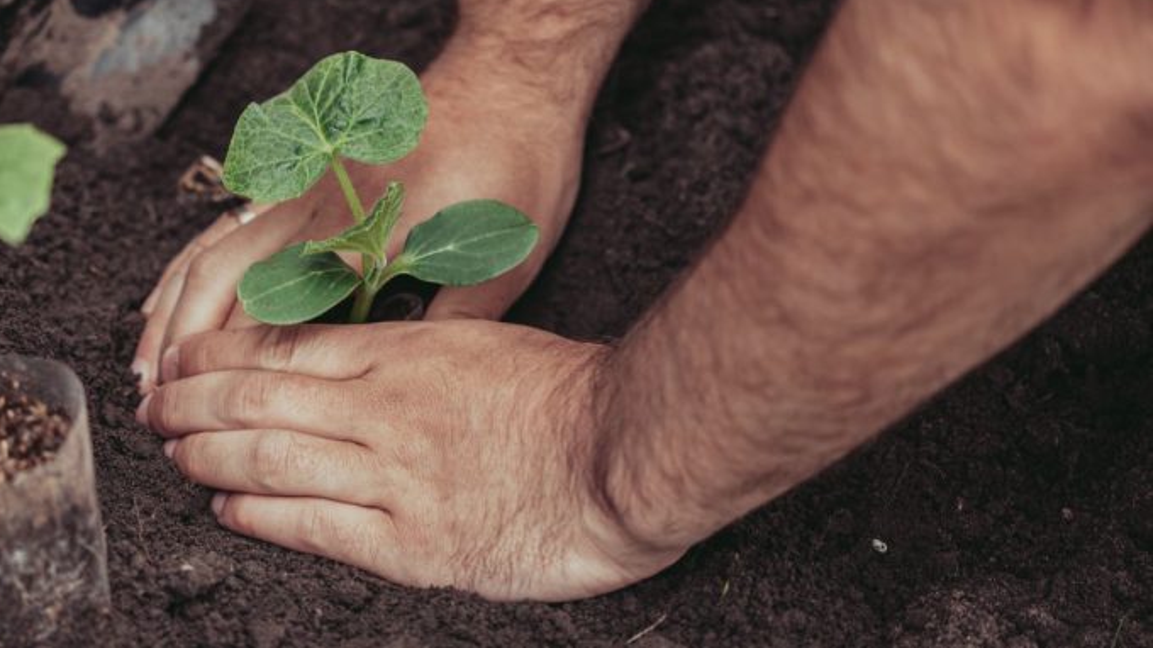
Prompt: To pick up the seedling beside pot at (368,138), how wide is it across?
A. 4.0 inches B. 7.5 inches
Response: A.

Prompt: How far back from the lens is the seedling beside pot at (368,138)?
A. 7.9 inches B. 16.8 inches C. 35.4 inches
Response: C.

